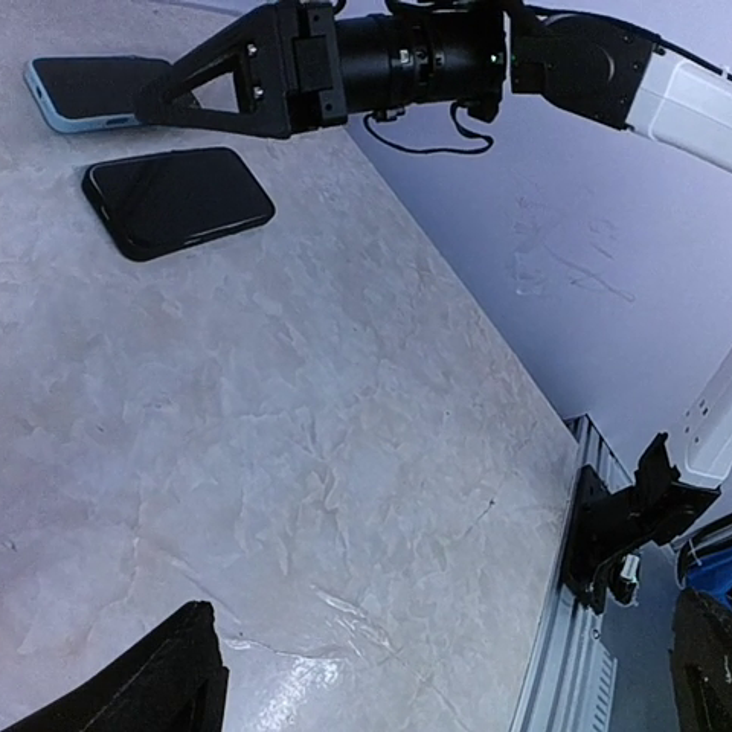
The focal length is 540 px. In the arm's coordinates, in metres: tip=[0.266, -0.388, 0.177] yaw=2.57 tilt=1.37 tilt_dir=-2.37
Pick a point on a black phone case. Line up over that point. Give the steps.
Black phone case: pixel (130, 250)
Going straight down, the gripper lands at: (148, 693)
Error right in the picture ≈ -0.097 m
Error up in the picture ≈ 0.215 m
Picture right, in the arm's axes = (cos(yaw), sin(yaw)) = (cos(2.57), sin(2.57)) = (-0.841, 0.541)
Picture up, in the arm's axes = (-sin(yaw), cos(yaw)) = (-0.541, -0.841)
Move = error right × picture right + error up × picture up = -0.097 × (-0.841, 0.541) + 0.215 × (-0.541, -0.841) = (-0.035, -0.233) m
Target = tip + move = (0.266, -0.388) + (-0.035, -0.233) = (0.231, -0.621) m
Distance to move = √((-0.035)² + (-0.233)²) = 0.236 m
Already lined up (within 0.02 m)? 0.236 ≥ 0.02, so no
